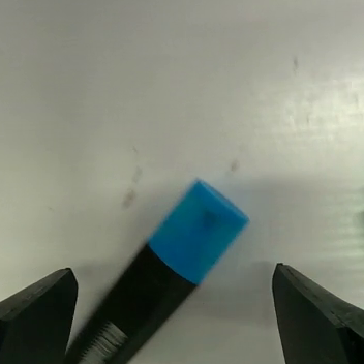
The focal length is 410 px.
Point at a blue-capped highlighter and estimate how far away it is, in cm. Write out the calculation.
Position in the image: (155, 287)
Edges: (124, 271), (174, 311)
Size in pixels = √((174 - 124)² + (311 - 271)²) = 64 px
Actual size ≈ 2.6 cm
Distance from the camera = focal length × actual size / size in pixels = 410 × 2.6 / 64 = 16.7 cm
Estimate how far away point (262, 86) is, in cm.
15.8
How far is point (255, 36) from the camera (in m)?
0.157
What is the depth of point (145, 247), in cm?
16.2
